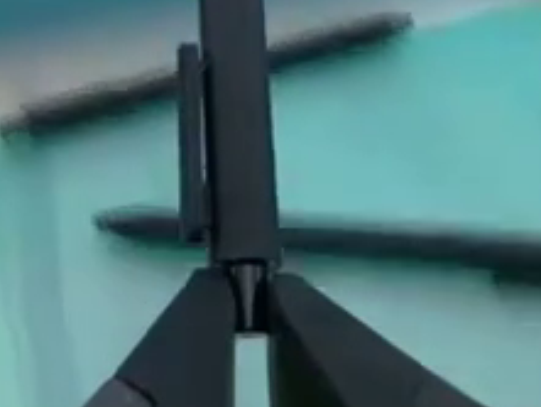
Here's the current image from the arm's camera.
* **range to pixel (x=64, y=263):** 20.9 cm
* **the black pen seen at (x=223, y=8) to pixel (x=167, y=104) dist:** 13.7 cm
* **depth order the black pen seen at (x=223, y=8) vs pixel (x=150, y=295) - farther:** pixel (x=150, y=295)
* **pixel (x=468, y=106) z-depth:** 25.7 cm
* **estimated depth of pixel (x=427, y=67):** 27.1 cm
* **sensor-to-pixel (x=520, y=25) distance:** 28.9 cm
